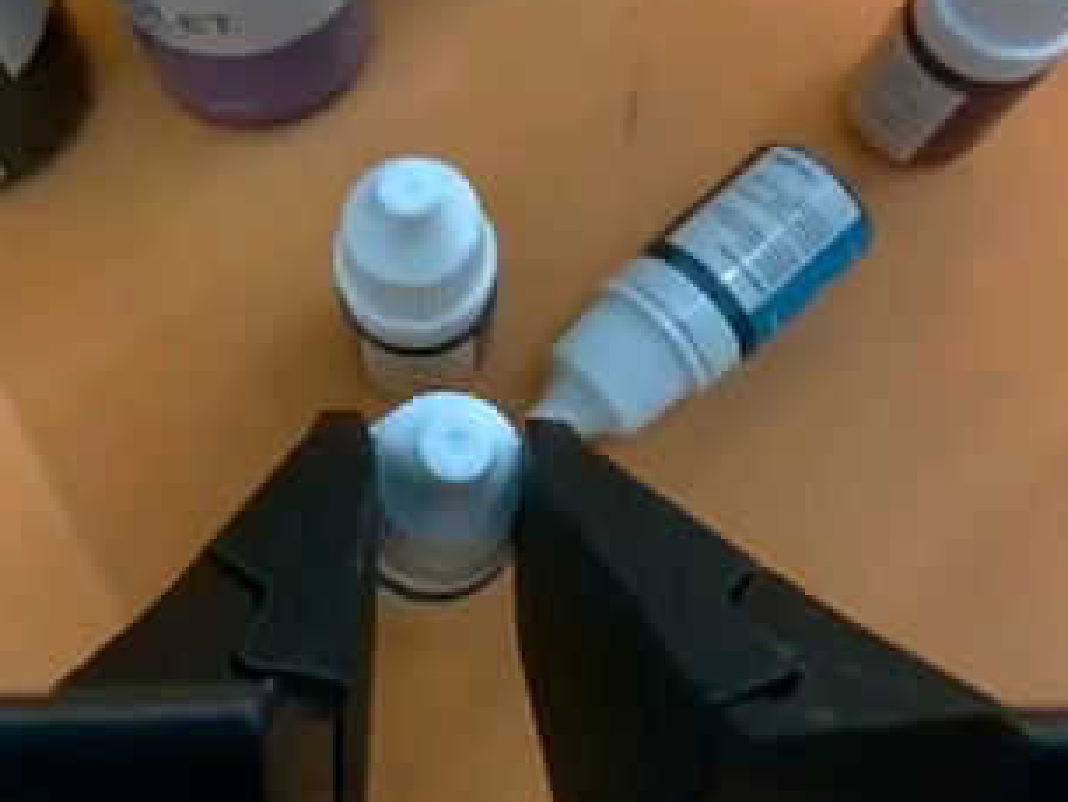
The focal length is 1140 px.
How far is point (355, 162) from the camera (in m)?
0.161
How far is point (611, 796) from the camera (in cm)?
7.6
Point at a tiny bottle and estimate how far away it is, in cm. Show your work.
Position in the image: (414, 243)
Opposite edges: (334, 276), (495, 276)
Apparent span = 495 - 334 = 161 px
Real span ≈ 1.7 cm
Distance from the camera = focal length * real span / apparent span = 1140 * 1.7 / 161 = 12.0 cm
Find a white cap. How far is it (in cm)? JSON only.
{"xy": [446, 443], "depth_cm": 9.5}
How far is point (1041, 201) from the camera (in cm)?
15.4
